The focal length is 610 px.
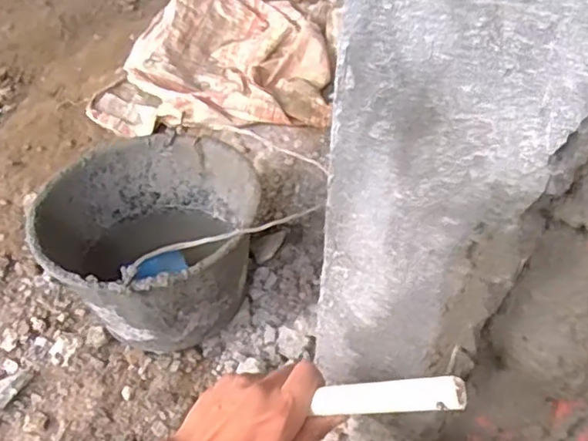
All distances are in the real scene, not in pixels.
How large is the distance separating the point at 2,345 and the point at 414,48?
2.240 feet

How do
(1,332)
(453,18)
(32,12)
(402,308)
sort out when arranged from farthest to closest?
(32,12), (1,332), (402,308), (453,18)

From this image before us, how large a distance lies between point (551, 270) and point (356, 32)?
199 mm

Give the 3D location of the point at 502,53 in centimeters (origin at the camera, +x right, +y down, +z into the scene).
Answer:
(8.9, -7.1, 26.0)

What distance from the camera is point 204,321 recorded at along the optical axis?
0.71m

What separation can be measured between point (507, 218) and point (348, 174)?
0.09 metres

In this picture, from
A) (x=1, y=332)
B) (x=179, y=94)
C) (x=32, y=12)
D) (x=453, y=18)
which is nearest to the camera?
(x=453, y=18)

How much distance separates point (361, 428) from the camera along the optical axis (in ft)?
2.00

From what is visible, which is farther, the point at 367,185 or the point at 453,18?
the point at 367,185

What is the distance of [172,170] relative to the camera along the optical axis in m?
0.79

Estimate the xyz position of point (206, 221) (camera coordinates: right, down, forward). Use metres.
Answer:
(-0.118, 0.002, 0.828)

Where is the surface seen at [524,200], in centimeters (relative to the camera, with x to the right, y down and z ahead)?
(11.8, -1.0, 31.2)

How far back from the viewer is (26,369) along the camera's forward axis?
74.0 centimetres

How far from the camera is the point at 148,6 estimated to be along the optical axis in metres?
1.23

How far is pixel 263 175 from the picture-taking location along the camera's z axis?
0.94 m

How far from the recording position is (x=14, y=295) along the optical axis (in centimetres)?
80.3

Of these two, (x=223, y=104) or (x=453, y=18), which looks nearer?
(x=453, y=18)

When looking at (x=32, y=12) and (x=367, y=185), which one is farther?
(x=32, y=12)

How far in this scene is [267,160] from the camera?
0.93 meters

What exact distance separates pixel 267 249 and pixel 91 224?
0.760 feet

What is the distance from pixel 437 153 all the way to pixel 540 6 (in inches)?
3.65

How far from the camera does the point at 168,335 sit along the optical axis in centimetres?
70.5

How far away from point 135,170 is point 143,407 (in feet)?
0.96
